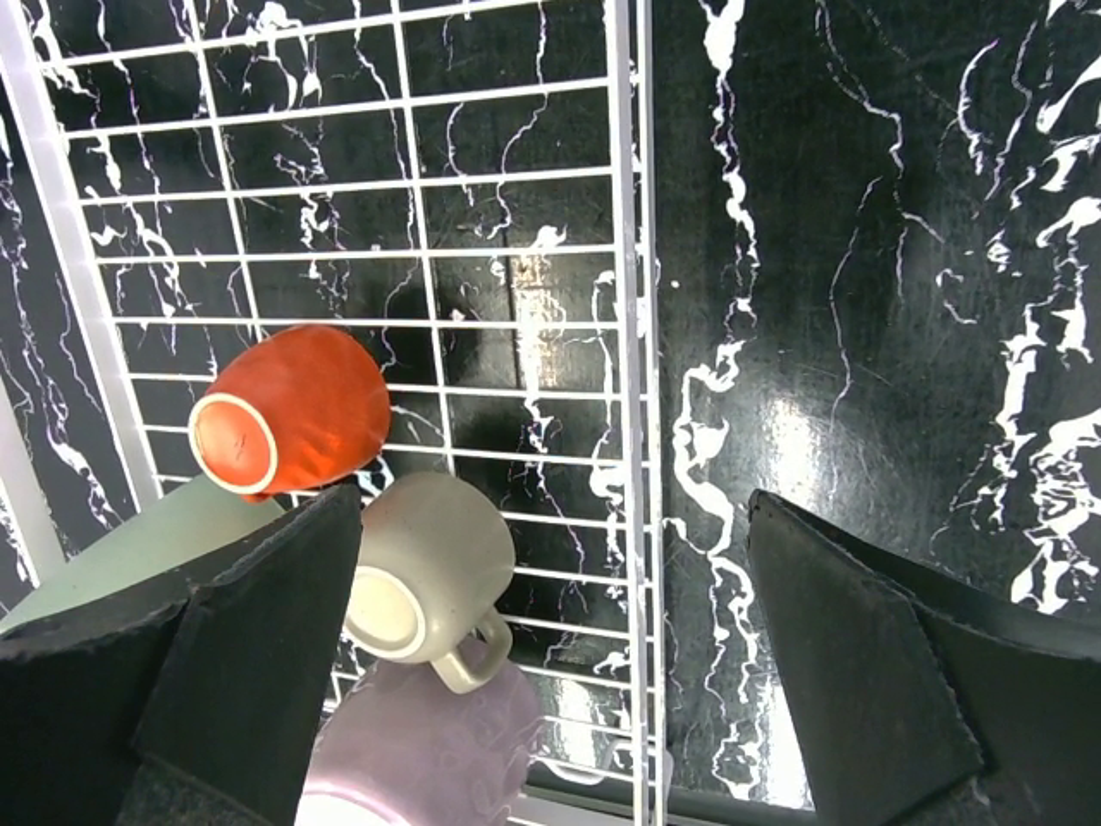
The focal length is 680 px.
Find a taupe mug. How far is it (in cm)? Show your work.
Pixel: (437, 554)
Edge pixels: (423, 661), (453, 477)
Size in the image = √((453 − 423)² + (661 − 477)²) = 186 px
Physical size ≈ 7.1 cm
Distance from the camera = focal length × physical size / size in the image = 680 × 7.1 / 186 = 26.0 cm
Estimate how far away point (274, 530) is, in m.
0.116
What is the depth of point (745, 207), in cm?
25.5
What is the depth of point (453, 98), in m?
0.274
